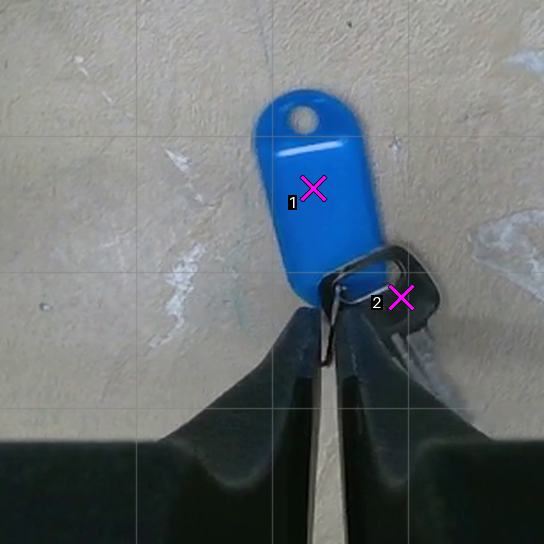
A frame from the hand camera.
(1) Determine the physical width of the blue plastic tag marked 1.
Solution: approx. 2.2 centimeters
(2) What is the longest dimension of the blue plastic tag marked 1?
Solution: approx. 3.7 centimeters
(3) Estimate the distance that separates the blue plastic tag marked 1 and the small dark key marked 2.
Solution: approx. 3.0 centimeters
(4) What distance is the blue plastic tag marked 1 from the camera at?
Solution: approx. 14.1 centimeters
